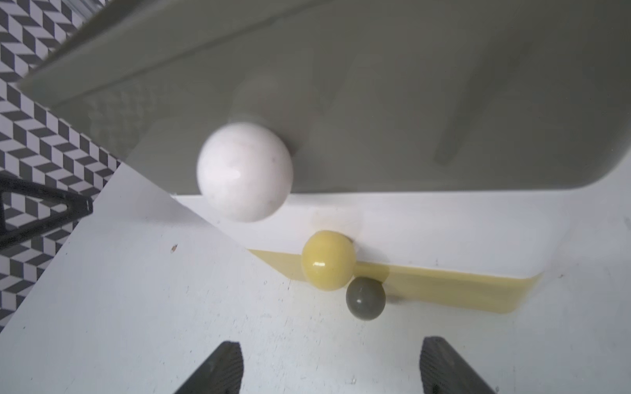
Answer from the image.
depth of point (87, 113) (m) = 0.10
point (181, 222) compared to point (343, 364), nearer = point (343, 364)
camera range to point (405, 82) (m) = 0.06
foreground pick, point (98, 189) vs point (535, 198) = point (535, 198)
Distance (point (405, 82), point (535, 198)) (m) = 0.06
